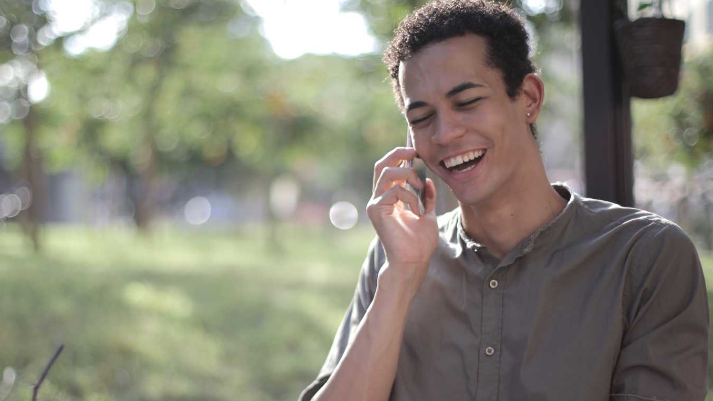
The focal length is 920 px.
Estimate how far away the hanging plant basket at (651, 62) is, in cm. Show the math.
Edge pixels: (651, 16), (651, 99)
Physical span ≈ 23.5 cm
Span in the image = 99 - 16 = 83 px
Depth = focal length * physical span / span in the image = 920 * 23.5 / 83 = 260.5 cm
